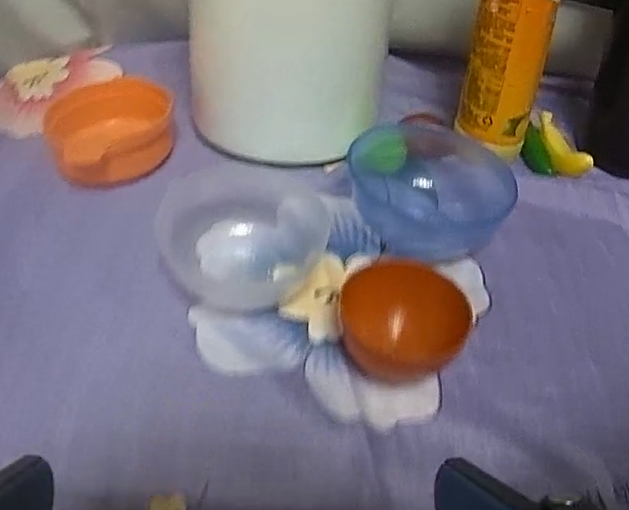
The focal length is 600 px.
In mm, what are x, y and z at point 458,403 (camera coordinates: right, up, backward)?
(73, -73, -288)

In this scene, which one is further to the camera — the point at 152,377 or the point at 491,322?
the point at 491,322

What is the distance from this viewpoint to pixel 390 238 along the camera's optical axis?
34.9cm

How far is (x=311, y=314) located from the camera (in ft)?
1.063

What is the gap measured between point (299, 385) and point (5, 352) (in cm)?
15.6

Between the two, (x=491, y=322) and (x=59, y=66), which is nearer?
(x=491, y=322)

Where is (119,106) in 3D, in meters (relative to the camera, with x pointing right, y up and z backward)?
(-0.148, 0.118, -0.438)

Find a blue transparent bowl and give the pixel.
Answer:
(433,192)

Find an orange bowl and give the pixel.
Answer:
(110, 126)

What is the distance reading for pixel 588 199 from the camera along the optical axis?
1.405 ft

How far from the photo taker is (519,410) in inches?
11.30

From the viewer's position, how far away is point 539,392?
297 millimetres

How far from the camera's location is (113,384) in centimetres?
27.7

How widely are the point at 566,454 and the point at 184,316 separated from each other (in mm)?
213

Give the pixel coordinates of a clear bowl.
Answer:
(241, 250)

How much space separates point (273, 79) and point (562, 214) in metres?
0.225

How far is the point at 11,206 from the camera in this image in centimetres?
36.2

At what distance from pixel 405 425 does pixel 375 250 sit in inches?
4.84

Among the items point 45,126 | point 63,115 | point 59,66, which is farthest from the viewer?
point 59,66

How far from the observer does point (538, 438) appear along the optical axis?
0.276 metres

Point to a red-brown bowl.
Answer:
(404,316)
